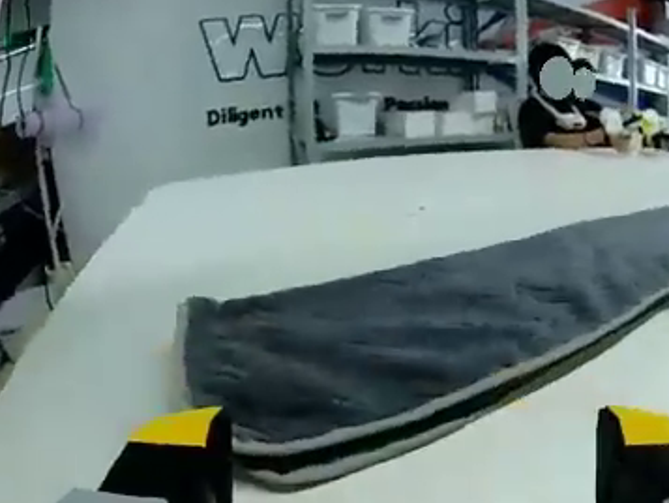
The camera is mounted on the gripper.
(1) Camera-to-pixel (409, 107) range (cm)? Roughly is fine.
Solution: 288 cm
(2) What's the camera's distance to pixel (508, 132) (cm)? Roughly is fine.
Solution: 248 cm
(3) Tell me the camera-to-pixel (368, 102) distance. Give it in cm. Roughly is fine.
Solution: 232 cm
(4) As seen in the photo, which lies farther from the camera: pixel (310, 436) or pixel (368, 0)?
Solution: pixel (368, 0)
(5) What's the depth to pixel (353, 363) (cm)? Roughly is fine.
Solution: 22 cm
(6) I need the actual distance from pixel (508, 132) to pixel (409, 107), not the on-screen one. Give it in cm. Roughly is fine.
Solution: 80 cm
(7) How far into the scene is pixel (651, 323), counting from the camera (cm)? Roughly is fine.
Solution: 22 cm
